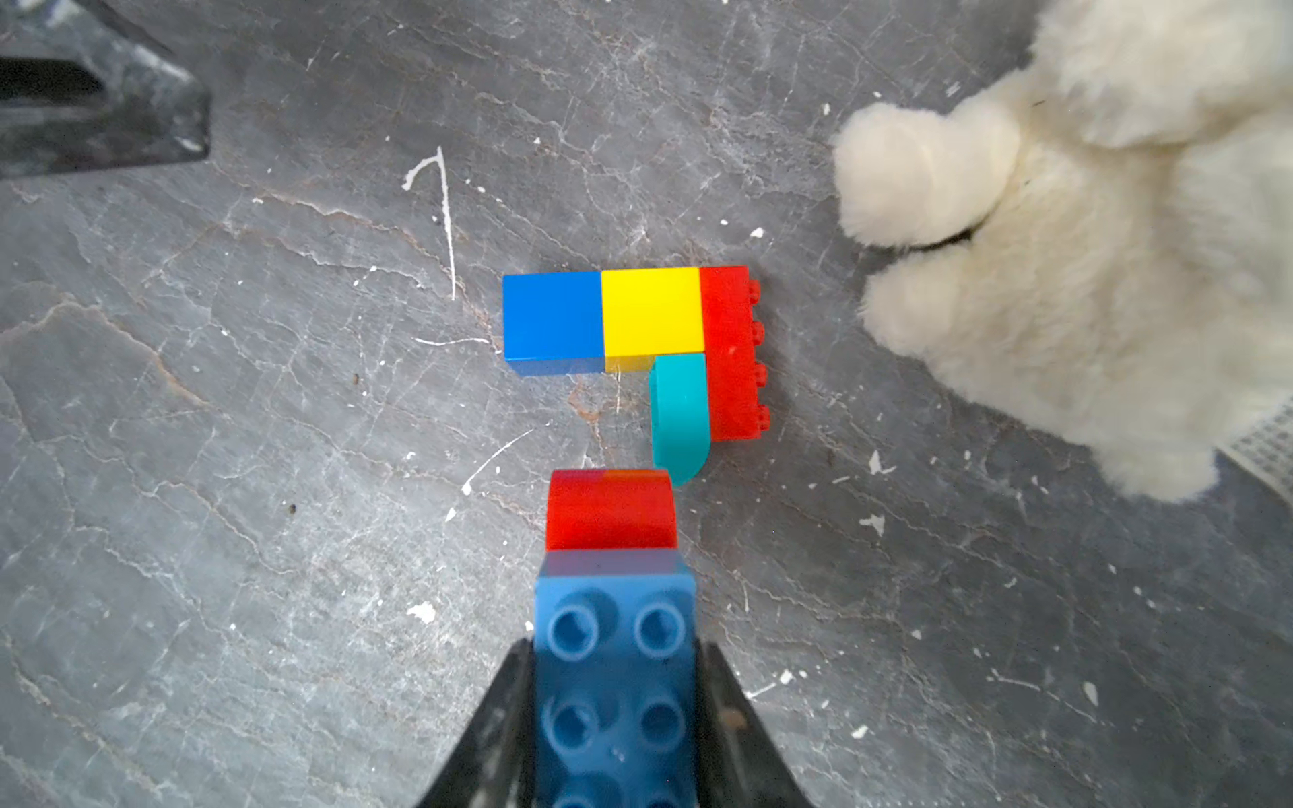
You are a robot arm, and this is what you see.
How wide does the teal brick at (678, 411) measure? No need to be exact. Approx. 2 centimetres
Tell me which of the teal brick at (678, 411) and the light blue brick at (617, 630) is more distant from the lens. The teal brick
